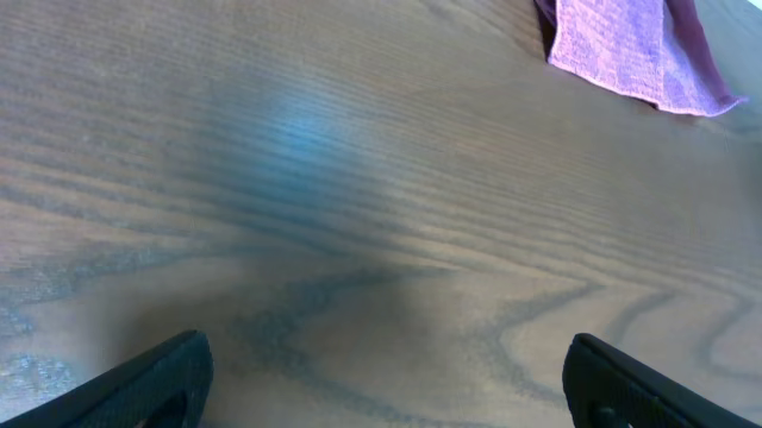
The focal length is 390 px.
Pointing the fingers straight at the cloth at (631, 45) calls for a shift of 22.7 cm to the right and 5.7 cm up.
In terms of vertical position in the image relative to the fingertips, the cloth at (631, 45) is further up.
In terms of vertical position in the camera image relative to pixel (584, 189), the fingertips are further down.
